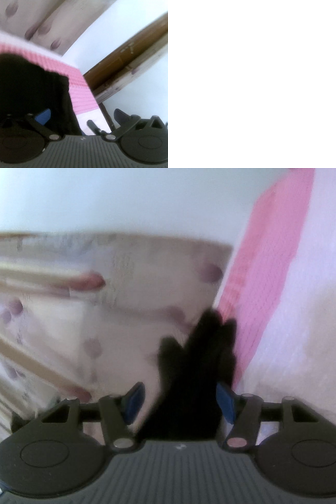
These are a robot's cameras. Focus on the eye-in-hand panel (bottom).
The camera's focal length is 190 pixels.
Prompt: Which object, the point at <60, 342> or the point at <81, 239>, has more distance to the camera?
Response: The point at <60, 342>

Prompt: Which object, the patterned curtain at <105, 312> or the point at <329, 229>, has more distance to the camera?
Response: The patterned curtain at <105, 312>

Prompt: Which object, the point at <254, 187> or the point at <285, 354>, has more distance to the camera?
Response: The point at <254, 187>

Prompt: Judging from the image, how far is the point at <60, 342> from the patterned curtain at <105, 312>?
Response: Roughly 23.5 centimetres

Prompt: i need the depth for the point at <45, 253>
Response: Roughly 56.6 centimetres

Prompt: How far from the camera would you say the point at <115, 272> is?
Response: Roughly 54.6 centimetres

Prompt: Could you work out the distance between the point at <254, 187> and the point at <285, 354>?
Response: Roughly 56.0 centimetres

